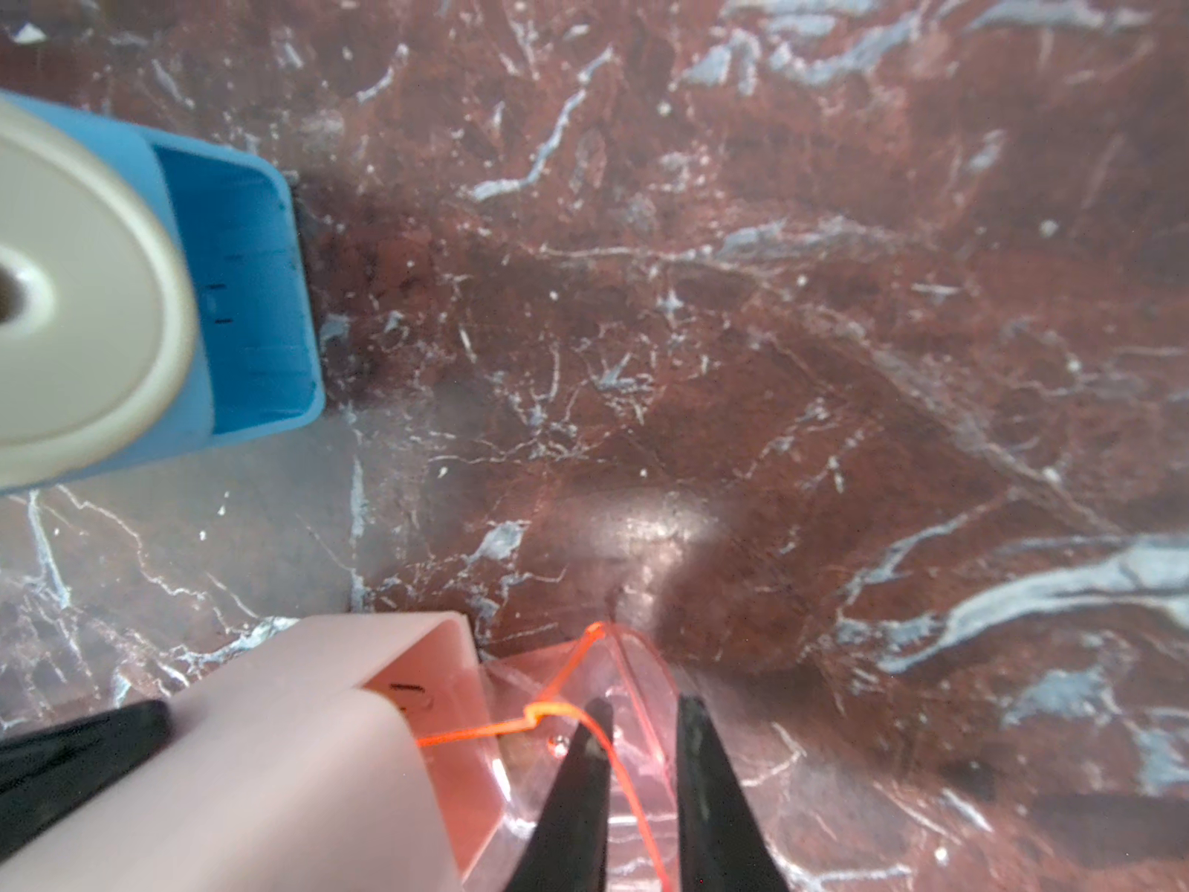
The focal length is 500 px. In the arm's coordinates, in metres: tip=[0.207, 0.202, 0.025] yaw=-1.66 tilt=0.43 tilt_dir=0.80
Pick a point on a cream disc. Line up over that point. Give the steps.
Cream disc: at (94, 292)
Going straight down, the gripper lands at: (670, 668)
Gap right in the image ~ -0.075 m
Gap up in the image ~ 0.073 m
Image right, in the arm's axes = (cos(yaw), sin(yaw)) = (cos(-1.66), sin(-1.66)) = (-0.089, -0.996)
Image up, in the arm's axes = (-sin(yaw), cos(yaw)) = (0.996, -0.089)
Move = gap right * image right + gap up * image up = -0.075 * (-0.089, -0.996) + 0.073 * (0.996, -0.089) = (0.079, 0.068) m
Goal = tip + move = (0.207, 0.202) + (0.079, 0.068) = (0.286, 0.270) m
Length of the move = sqrt(0.079**2 + 0.068**2) = 0.104 m
Lined up already (within 0.02 m)? 0.104 >= 0.02, so no
